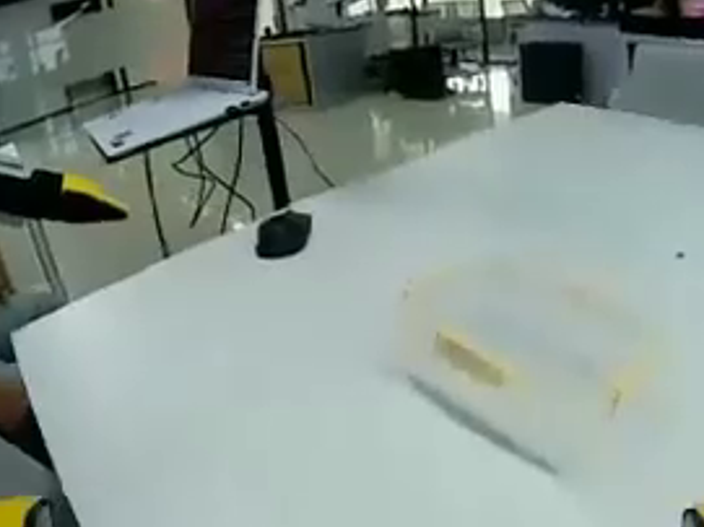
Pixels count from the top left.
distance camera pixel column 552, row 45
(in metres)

4.068 metres.

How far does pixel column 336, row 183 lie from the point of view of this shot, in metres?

3.160 metres.

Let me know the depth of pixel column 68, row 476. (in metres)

0.352 metres.

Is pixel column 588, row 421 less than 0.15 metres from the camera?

No.

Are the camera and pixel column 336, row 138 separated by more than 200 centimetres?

Yes.

